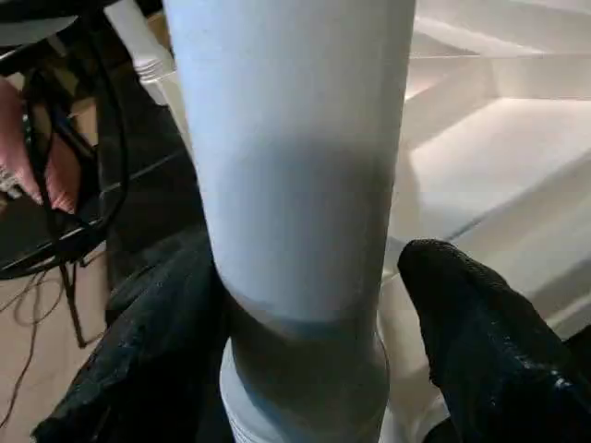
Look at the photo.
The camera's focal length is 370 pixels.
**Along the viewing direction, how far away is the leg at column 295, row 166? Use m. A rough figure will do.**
0.06 m.

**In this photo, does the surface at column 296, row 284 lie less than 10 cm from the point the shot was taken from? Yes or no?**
Yes.

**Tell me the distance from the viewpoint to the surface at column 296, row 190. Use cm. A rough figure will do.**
6 cm.

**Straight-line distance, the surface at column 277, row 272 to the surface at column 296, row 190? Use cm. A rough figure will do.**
2 cm.

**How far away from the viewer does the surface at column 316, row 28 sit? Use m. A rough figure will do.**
0.05 m.

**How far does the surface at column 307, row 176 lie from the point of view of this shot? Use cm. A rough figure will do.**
6 cm.

